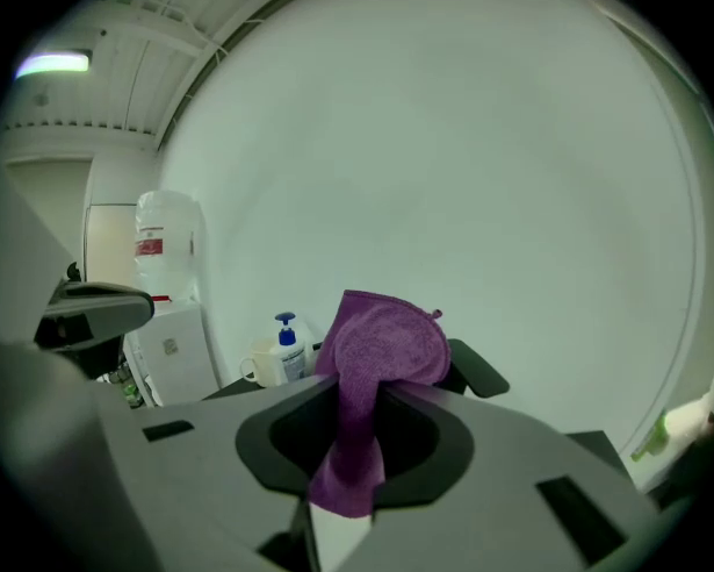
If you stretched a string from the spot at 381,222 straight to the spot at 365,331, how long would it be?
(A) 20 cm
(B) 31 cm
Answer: A
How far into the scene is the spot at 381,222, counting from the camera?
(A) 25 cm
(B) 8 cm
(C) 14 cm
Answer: A
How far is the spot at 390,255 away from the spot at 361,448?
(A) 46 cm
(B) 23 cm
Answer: B
